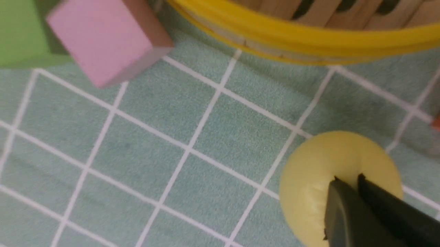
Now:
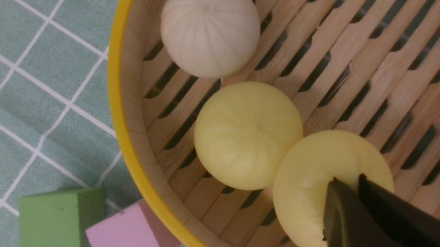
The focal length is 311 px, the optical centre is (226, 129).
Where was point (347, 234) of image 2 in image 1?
on the gripper
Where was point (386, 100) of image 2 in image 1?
out of view
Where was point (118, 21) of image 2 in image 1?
out of view
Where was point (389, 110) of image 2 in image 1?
out of view
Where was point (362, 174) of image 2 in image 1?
on the gripper
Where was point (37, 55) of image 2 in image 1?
out of view
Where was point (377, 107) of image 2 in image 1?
out of view
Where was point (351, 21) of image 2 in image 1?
out of view
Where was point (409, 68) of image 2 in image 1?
out of view
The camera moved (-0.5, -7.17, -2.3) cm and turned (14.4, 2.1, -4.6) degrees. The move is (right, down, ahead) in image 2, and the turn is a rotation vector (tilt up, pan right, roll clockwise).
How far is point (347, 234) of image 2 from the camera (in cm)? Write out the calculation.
Match in image 1: it moves with the camera, so can't triangulate
Depth by eye ≈ 8.2 cm
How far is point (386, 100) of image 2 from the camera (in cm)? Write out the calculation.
Match in image 1: out of view, so can't triangulate
Depth by eye ≈ 17.6 cm
